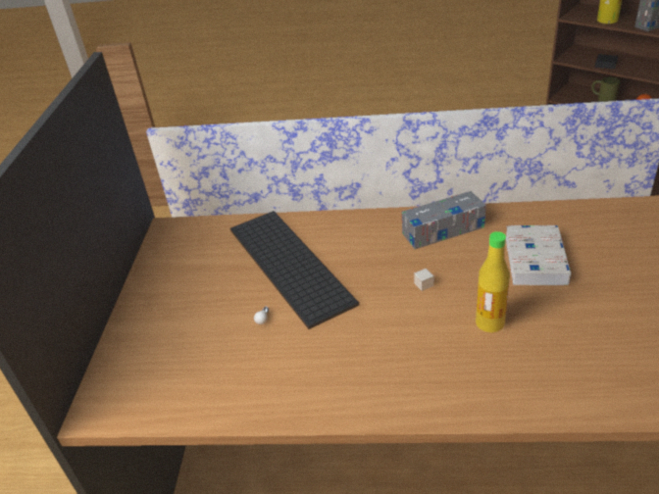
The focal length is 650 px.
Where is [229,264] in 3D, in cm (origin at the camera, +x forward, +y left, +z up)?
(160.9, 24.6, -4.2)

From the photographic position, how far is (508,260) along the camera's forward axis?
1.526 meters

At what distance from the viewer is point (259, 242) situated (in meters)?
1.638

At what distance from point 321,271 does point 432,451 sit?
73.1 cm

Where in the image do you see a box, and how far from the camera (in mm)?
(443, 220), 1563 mm

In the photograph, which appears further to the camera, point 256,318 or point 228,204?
point 228,204

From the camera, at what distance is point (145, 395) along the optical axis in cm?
130.8

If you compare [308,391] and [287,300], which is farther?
[287,300]

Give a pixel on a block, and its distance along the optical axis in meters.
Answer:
(424, 279), 1.453 meters

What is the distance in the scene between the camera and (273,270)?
155.0cm

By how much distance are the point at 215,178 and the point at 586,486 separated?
1350 millimetres

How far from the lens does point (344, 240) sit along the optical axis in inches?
64.55

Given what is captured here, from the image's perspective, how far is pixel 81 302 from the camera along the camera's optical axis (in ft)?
4.486

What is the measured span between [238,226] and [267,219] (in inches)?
3.04

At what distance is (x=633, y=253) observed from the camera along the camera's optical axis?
150.4 cm

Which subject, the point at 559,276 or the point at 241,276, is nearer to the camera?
the point at 559,276

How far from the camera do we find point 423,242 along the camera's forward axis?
62.30 inches

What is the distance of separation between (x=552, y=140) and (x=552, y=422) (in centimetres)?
87.8

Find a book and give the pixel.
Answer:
(536, 256)

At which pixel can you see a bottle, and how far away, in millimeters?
(493, 286), 1275 millimeters

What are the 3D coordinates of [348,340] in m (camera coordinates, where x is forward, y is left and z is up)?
(1.374, -0.040, -0.198)
